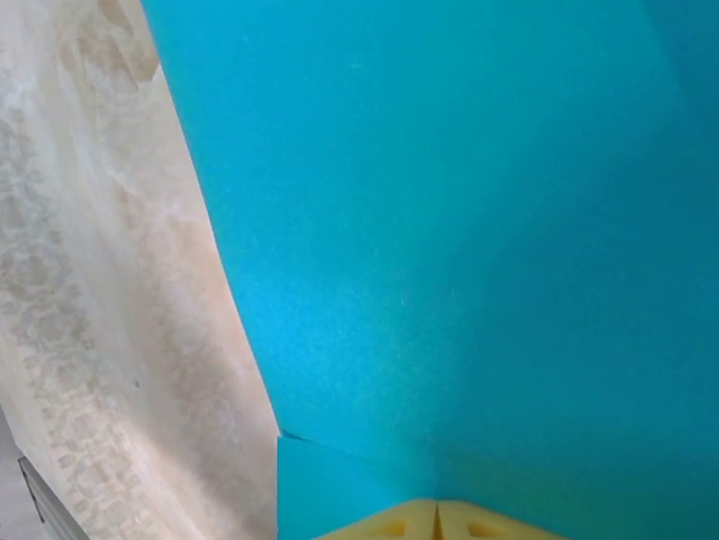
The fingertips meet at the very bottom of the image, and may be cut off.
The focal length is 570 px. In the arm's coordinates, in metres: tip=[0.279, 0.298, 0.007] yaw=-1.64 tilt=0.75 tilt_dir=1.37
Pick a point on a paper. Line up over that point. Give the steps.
Paper: at (526, 249)
Going straight down, the gripper lands at: (447, 523)
Error right in the picture: about 0.014 m
Error up in the picture: about 0.049 m
Picture right, in the arm's axes = (cos(yaw), sin(yaw)) = (cos(-1.64), sin(-1.64)) = (-0.069, -0.998)
Picture up, in the arm's axes = (-sin(yaw), cos(yaw)) = (0.998, -0.069)
Move = error right * picture right + error up * picture up = 0.014 * (-0.069, -0.998) + 0.049 * (0.998, -0.069) = (0.048, -0.017) m
New position = tip + move = (0.279, 0.298) + (0.048, -0.017) = (0.327, 0.281) m
Length of the move = sqrt(0.048^2 + (-0.017)^2) = 0.051 m
Already lined up (within 0.02 m)? 0.051 >= 0.02, so no
